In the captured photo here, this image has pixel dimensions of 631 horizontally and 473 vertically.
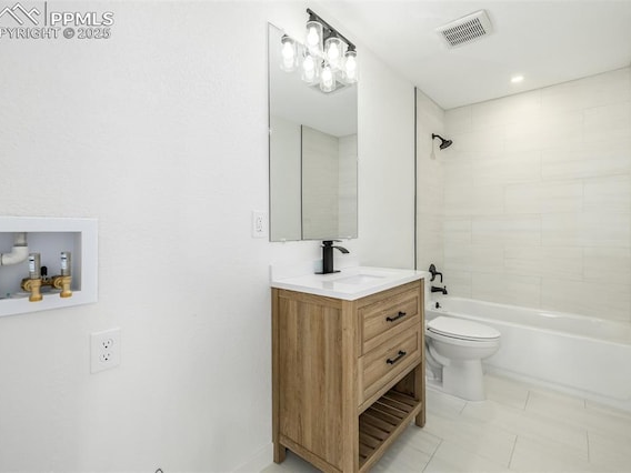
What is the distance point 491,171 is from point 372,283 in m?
2.36

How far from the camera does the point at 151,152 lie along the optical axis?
45.6 inches

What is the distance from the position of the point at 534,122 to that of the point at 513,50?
0.93 metres

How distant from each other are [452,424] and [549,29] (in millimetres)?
2631

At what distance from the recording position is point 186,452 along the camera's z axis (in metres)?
1.26

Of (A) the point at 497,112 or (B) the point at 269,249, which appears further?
(A) the point at 497,112

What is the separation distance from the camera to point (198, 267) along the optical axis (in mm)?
1299

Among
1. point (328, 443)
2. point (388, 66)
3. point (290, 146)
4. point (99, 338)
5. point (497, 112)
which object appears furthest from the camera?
point (497, 112)

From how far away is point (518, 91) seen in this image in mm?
2871

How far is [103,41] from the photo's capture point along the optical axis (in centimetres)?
104

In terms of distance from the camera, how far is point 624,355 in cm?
197

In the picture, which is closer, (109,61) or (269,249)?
(109,61)

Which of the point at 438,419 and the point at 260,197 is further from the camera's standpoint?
the point at 438,419

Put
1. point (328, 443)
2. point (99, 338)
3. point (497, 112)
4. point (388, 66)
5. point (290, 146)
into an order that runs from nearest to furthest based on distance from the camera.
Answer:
point (99, 338)
point (328, 443)
point (290, 146)
point (388, 66)
point (497, 112)

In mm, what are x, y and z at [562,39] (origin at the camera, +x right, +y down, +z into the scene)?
(1724, -1373, 2058)

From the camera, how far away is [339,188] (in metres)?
2.00

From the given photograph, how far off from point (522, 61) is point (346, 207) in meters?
1.88

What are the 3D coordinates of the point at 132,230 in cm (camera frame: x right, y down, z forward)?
(-64, -2, 112)

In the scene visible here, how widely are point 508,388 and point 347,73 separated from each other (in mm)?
2563

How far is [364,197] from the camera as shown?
2.19 meters

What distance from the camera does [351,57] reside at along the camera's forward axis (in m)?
1.88

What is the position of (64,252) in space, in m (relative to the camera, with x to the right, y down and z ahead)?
(-0.76, 0.05, 0.98)

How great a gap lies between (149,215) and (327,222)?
1.01 metres
